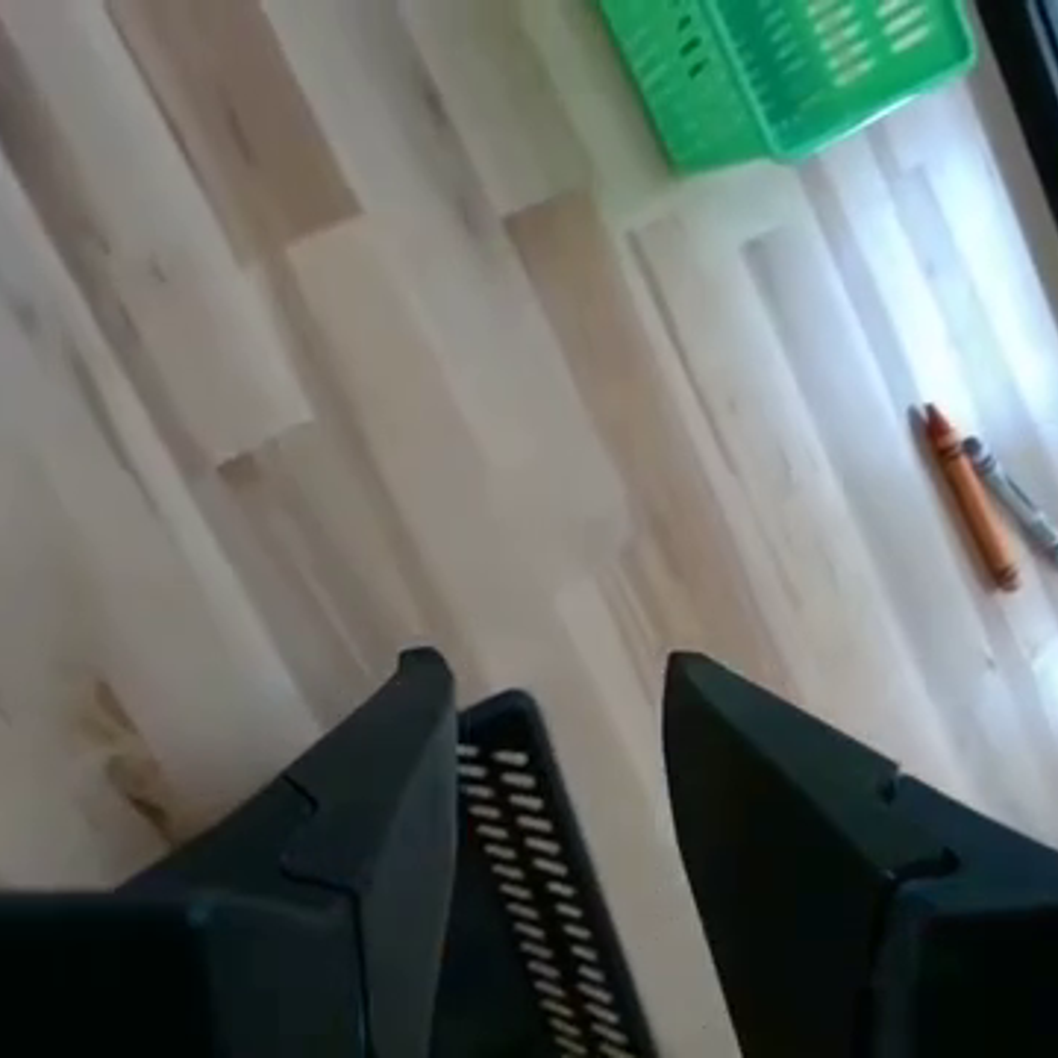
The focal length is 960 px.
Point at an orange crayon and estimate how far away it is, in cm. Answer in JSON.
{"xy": [947, 442], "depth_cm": 40.2}
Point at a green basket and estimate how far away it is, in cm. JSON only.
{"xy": [797, 63], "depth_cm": 37.3}
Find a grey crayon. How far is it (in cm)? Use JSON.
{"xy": [1044, 533], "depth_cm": 42.8}
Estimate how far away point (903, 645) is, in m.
0.393
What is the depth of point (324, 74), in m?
0.294
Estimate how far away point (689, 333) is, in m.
0.351
